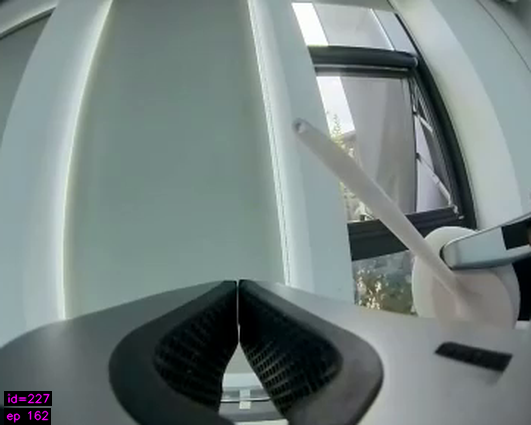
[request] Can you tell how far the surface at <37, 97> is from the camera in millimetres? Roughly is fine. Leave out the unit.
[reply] 562
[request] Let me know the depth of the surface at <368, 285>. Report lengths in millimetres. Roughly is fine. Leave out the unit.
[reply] 1137
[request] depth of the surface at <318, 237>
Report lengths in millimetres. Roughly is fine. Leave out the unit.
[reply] 556
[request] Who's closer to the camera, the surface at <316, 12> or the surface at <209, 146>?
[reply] surface at <209, 146>
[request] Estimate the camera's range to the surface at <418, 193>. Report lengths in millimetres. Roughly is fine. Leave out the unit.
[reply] 1206
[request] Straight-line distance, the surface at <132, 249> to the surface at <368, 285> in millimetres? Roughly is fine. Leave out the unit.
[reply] 1119
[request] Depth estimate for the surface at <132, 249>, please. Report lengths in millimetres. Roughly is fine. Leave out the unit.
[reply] 696
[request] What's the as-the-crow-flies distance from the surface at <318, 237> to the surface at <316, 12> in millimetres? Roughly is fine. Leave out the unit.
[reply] 1406
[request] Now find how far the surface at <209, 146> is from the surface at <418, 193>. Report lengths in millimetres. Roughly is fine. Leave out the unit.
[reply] 1209
